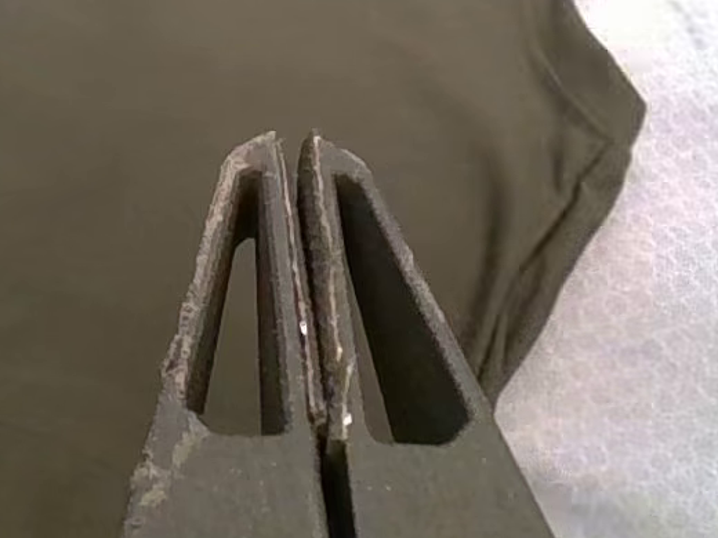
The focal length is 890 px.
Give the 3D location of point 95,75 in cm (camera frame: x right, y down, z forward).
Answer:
(-8.0, -5.9, 25.7)

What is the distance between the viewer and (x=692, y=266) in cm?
29.3

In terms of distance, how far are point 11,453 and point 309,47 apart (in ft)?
0.509

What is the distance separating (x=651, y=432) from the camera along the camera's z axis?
27.4 cm

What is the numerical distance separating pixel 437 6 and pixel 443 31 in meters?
0.010

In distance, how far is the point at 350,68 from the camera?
10.88 inches

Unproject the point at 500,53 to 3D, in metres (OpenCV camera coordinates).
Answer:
(0.044, -0.070, 0.293)

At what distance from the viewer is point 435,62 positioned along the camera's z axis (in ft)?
0.933

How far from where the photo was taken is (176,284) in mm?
255

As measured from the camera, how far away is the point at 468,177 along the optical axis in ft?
0.896

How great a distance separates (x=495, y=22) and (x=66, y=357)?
0.174 meters

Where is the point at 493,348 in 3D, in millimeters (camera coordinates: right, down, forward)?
(36, 22, 263)

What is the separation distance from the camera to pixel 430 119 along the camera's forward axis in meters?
0.277

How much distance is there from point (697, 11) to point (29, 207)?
240 mm

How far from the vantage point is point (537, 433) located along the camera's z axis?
26.7cm

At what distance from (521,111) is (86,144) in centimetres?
13.5

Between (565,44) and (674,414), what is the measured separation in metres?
0.119

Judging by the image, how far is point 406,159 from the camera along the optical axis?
0.270 m
